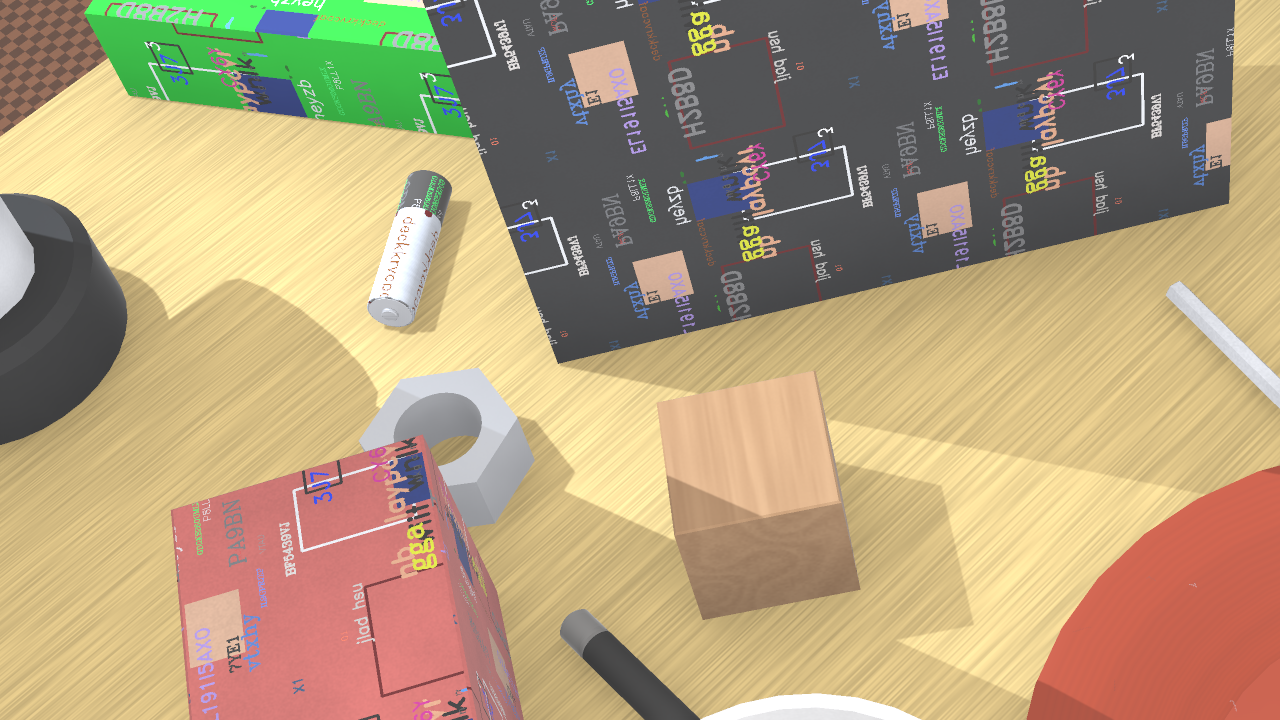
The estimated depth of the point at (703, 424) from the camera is 53 cm.
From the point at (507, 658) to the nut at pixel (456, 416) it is 8 cm.
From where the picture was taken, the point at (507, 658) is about 54 cm away.
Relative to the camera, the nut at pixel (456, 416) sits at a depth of 59 cm.
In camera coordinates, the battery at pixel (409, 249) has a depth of 63 cm.
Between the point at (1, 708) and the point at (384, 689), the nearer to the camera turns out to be the point at (384, 689).
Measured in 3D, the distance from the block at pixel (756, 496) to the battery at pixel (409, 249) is 16 cm.
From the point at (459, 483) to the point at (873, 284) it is 13 cm.
